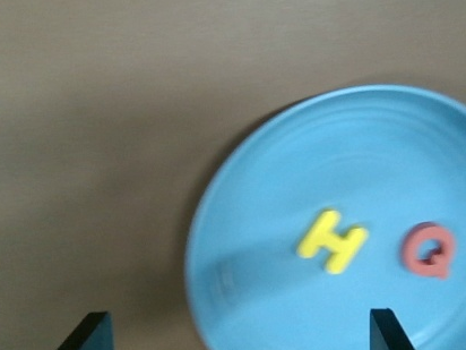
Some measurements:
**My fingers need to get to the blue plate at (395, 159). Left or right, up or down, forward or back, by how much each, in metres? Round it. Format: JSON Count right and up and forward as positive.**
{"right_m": 0.08, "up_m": 0.05, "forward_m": 0.09}

